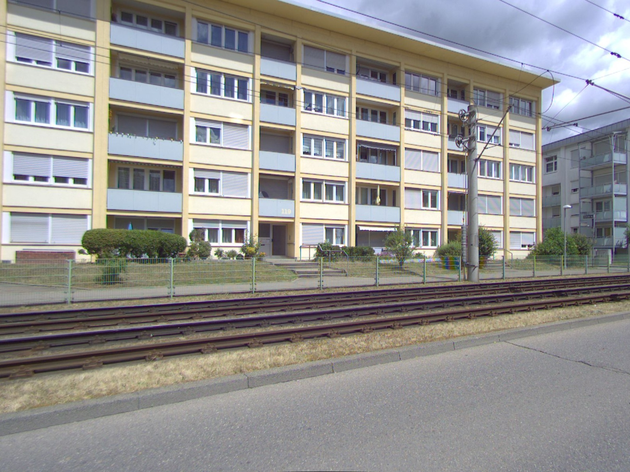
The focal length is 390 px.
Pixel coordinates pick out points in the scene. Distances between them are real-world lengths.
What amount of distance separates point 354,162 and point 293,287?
13.2 m

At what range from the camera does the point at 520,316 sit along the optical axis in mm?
7792

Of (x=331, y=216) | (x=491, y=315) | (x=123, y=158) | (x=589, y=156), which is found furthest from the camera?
(x=589, y=156)

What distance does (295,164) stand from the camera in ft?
75.6

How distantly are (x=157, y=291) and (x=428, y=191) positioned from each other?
21.0 metres

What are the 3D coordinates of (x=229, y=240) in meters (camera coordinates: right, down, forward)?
(-4.77, 0.23, 21.86)

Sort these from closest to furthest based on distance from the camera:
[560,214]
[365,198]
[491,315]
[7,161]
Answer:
[491,315]
[7,161]
[365,198]
[560,214]

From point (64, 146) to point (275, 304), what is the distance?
15.1 metres

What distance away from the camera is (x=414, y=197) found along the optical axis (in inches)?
1056

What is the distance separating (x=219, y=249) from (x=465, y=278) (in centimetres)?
1218

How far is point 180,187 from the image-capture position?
20474 mm

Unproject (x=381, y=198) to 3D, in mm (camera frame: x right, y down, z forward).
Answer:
(4805, -2635, 27855)

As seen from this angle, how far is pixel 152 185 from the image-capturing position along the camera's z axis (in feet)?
69.8

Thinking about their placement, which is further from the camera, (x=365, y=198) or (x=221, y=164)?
(x=365, y=198)

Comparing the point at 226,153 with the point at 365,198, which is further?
the point at 365,198

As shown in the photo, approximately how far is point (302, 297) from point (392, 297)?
2.74 metres

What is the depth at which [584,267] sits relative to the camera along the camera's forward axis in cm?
2254

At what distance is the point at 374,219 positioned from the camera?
2524cm

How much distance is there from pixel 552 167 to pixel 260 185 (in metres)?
41.4

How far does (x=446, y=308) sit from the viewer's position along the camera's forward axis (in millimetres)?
8640

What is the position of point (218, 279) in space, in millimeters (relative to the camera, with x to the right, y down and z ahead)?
(-3643, 1593, 14759)

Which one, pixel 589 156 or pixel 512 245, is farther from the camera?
pixel 589 156

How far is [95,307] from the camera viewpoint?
9340 millimetres
